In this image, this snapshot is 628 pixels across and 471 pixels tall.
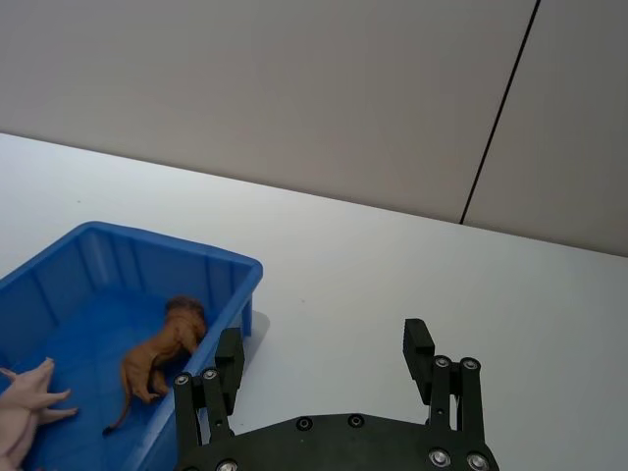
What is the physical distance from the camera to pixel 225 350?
0.517 ft

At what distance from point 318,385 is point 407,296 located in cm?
14.8

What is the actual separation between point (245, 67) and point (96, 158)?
0.295m

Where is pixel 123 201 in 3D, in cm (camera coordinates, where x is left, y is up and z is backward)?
(25.5, 4.6, -51.9)

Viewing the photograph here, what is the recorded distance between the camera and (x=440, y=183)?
53.0 cm

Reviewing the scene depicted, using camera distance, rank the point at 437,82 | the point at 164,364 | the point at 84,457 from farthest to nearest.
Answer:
the point at 437,82 → the point at 164,364 → the point at 84,457

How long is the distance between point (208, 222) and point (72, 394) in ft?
0.834

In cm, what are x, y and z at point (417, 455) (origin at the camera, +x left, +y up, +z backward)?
(-2.8, -5.9, -10.3)

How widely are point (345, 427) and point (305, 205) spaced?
17.70 inches

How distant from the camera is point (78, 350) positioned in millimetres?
322

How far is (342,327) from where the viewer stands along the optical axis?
373 millimetres

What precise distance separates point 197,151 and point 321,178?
0.198 meters

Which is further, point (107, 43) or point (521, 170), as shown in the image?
point (107, 43)

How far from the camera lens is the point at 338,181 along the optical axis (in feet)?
1.856

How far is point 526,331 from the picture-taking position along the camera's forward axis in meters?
0.387

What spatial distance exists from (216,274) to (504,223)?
1.337 feet

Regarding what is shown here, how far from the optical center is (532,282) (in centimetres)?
45.2

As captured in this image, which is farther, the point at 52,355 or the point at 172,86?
the point at 172,86

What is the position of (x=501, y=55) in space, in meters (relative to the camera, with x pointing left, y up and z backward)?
(-0.212, 0.202, -0.429)

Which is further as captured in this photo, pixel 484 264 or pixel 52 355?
pixel 484 264

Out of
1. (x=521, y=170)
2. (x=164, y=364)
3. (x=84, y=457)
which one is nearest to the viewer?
(x=84, y=457)

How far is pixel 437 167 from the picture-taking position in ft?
1.701

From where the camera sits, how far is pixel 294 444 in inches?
4.22
